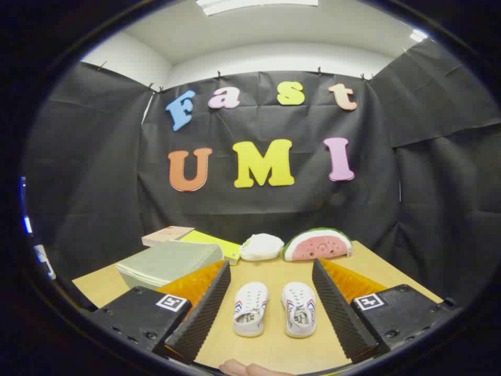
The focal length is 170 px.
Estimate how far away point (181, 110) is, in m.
0.92
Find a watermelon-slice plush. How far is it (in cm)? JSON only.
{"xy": [318, 244], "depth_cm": 59.7}
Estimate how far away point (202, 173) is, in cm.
92.9
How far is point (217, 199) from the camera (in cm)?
92.5
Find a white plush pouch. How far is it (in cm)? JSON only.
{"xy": [261, 247], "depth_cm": 61.4}
